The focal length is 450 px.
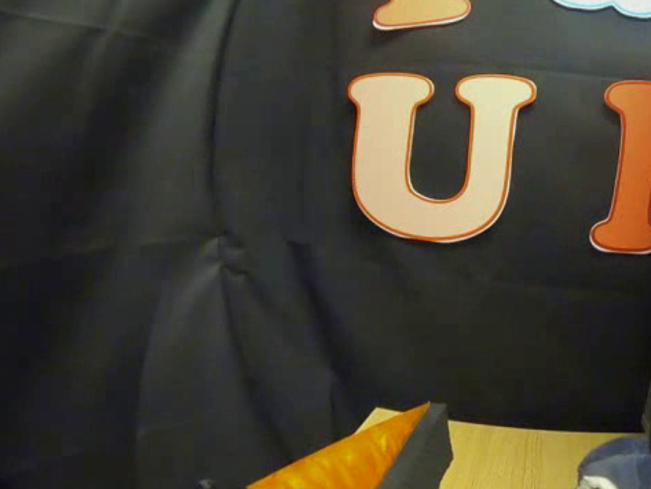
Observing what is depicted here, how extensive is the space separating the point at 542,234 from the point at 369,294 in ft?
1.06

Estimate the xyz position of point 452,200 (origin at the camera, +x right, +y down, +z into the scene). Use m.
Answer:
(0.190, -0.076, 0.640)

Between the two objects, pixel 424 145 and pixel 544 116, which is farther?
pixel 424 145

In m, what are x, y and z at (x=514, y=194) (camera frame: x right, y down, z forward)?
(0.273, -0.082, 0.593)

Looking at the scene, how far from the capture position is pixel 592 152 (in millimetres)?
520

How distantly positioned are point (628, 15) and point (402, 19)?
0.38 metres

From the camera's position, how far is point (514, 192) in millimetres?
592

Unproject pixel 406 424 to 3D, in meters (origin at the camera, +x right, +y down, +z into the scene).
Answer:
(0.021, 0.069, 0.138)

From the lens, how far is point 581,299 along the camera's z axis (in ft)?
1.82

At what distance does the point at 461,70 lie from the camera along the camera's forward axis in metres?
0.61

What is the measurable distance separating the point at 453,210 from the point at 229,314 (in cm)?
49.3

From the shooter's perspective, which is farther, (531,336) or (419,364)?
(419,364)

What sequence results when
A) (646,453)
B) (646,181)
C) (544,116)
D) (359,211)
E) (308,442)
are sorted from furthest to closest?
(308,442) > (359,211) > (544,116) > (646,181) > (646,453)

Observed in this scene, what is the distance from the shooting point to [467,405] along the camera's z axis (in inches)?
27.63

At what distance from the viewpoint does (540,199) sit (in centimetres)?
57.1

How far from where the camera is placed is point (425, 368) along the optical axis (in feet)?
2.40

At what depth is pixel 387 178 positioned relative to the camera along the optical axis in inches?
27.34

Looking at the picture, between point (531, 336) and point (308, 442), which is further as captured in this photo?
point (308, 442)

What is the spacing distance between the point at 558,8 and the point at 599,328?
58.7 centimetres

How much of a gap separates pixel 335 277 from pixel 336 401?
308mm

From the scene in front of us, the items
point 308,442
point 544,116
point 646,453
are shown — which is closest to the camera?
point 646,453

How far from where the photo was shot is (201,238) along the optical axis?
2.738ft

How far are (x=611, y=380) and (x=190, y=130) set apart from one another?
2.893 feet
